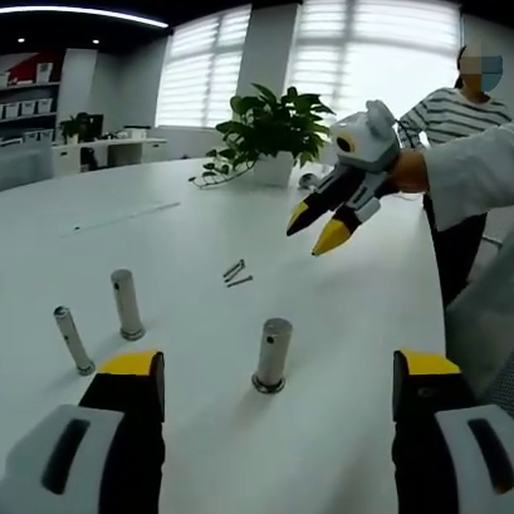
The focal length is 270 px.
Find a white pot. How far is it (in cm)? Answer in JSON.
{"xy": [272, 170], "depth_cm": 87.3}
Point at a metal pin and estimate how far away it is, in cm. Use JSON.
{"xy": [132, 328], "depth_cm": 20.8}
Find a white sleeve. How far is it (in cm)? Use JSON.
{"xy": [470, 170], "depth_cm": 26.1}
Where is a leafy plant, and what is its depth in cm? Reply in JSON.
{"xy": [269, 126], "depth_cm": 81.8}
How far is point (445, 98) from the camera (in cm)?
82.4
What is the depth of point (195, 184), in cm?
80.5
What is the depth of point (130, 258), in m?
0.34
